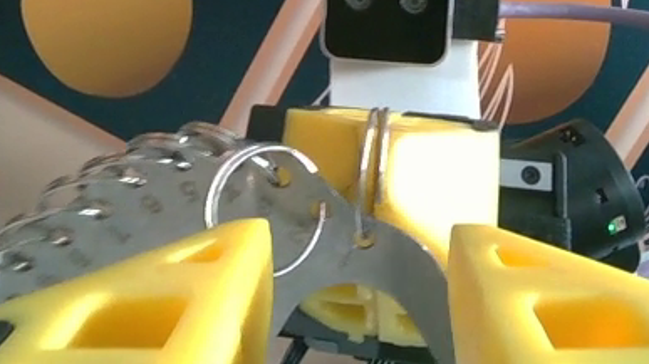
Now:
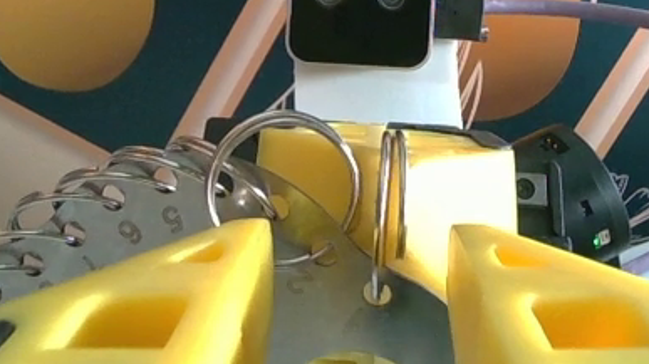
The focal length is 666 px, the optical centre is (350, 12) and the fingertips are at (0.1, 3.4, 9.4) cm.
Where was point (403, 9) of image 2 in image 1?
[424, 13]
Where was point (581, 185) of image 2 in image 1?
[596, 175]
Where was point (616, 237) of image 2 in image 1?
[632, 223]
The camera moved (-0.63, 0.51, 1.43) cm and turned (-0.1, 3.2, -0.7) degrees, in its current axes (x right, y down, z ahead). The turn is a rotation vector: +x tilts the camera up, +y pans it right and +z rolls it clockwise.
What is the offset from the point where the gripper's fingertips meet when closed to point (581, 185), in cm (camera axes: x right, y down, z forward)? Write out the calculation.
Match in image 1: (596, 175)
Lens distortion: small
With the camera's turn undone = (596, 175) rotated by (0.1, -3.2, 0.7) degrees = (553, 173)
Disparity in x = 553 − 581 = -28 px
Pixels from centre = 553 − 350 = 203 px
Depth = (focal length × move right − pixels from centre × move ahead) ÷ disparity = (666 × (-0.63) − 203 × 1.43) ÷ (-28) = (-419.58 − 290.29) ÷ (-28) = -709.87 ÷ (-28) = 25.4 cm
Right of the camera = (x − centre x) × depth ÷ focal length = (581 − 350) × 25.4 ÷ 666 = 8.8 cm
Down from the camera = (y − centre y) × depth ÷ focal length = (185 − 12) × 25.4 ÷ 666 = 6.6 cm
Offset = (right, down, depth) − fingertips = (8.8, 6.6, 25.4) − (0.1, 3.4, 9.4) = (8.7, 3.2, 16.0) cm
Would the fingertips close on that exact spot? no
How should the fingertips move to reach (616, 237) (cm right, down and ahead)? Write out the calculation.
Match in image 1: (632, 223)
Lens distortion: small
With the camera's turn undone = (632, 223) rotated by (0.1, -3.2, 0.7) degrees = (586, 220)
Disparity in x = 586 − 616 = -30 px
Pixels from centre = 586 − 350 = 236 px
Depth = (focal length × move right − pixels from centre × move ahead) ÷ disparity = (666 × (-0.63) − 236 × 1.43) ÷ (-30) = (-419.58 − 337.48) ÷ (-30) = -757.06 ÷ (-30) = 25.2 cm
Right of the camera ≈ 10.2 cm
Down from the camera ≈ 8.6 cm
Offset = (right, down, depth) − fingertips = (10.2, 8.6, 25.2) − (0.1, 3.4, 9.4) = (10.1, 5.2, 15.8) cm
Would the fingertips close on that exact spot? no
